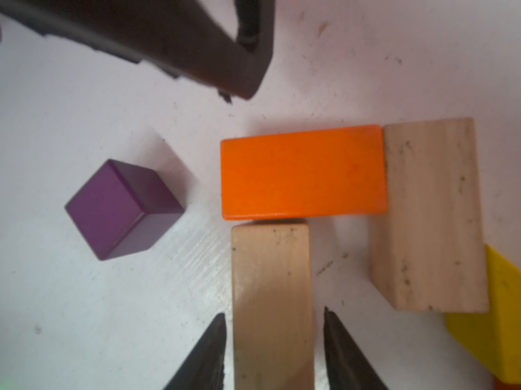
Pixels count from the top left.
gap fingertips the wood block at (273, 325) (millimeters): 18
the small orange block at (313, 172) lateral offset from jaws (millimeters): right by 12
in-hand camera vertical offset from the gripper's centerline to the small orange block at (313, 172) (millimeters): up by 59
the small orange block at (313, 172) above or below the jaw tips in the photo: above
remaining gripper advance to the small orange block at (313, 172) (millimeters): 14
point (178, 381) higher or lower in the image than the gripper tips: lower
